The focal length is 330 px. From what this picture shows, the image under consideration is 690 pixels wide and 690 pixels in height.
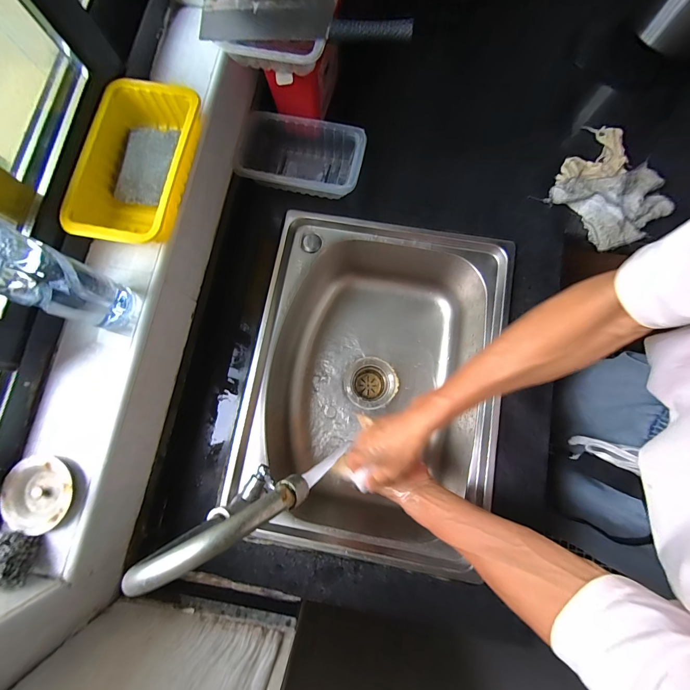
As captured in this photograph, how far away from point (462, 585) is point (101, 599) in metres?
0.491

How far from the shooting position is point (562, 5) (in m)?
0.633

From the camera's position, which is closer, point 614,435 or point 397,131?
point 614,435

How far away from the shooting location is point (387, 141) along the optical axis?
687mm

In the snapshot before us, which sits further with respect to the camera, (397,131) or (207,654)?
(397,131)

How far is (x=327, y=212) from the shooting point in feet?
1.953

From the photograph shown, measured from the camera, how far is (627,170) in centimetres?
58.0

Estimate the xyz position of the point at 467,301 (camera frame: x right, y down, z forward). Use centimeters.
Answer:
(24.4, -8.7, 65.4)

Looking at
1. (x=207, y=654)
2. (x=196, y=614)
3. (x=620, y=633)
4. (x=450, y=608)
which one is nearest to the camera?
(x=620, y=633)

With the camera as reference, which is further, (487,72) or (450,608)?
(487,72)

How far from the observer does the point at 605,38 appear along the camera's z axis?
61.8 cm

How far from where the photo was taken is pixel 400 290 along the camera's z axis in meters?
0.737

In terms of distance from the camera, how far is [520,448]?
528mm

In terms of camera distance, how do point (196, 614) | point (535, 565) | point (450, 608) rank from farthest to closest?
point (450, 608), point (196, 614), point (535, 565)

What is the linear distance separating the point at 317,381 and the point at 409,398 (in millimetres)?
204

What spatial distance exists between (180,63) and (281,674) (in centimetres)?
82.1

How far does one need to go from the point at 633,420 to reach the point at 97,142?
0.812 meters

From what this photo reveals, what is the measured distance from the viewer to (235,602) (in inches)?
18.07

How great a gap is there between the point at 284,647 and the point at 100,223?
0.596 metres

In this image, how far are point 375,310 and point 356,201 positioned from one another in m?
0.243

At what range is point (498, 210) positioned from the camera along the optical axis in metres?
0.603

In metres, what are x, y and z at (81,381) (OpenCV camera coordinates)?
(-0.325, 0.045, 0.405)

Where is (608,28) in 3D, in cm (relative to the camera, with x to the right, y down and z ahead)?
(49.3, -59.2, 61.3)
